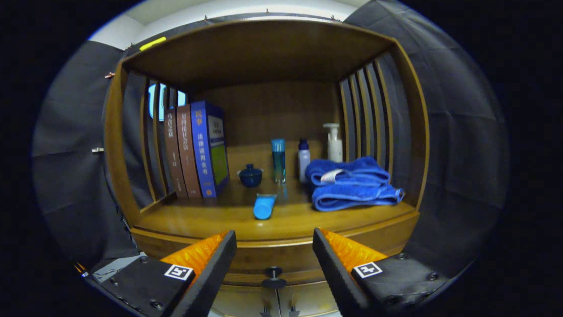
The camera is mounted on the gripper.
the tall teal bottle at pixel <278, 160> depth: 46.6 centimetres
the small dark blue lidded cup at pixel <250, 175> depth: 43.8 centimetres
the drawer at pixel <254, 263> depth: 20.1 centimetres
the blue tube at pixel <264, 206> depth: 28.1 centimetres
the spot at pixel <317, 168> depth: 34.6 centimetres
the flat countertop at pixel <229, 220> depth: 26.2 centimetres
